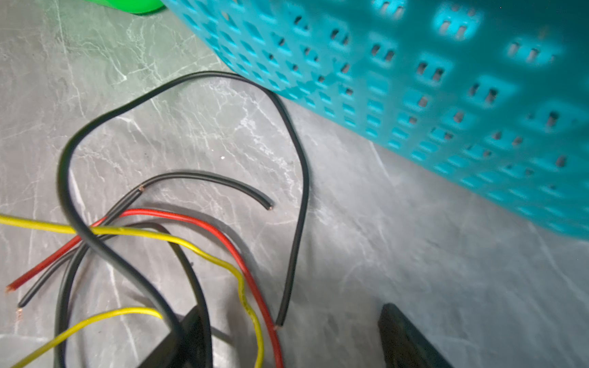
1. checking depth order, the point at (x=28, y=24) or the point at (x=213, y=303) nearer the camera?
point at (x=213, y=303)
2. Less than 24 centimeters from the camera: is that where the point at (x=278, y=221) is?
yes
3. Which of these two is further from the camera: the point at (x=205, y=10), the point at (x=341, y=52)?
point at (x=205, y=10)
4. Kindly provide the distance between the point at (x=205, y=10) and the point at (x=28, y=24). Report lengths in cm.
24.6
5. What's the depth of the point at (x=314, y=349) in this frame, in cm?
9.9
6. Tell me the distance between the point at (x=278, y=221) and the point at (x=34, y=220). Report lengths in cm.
15.2
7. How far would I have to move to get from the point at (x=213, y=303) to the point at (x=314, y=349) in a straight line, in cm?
5.2
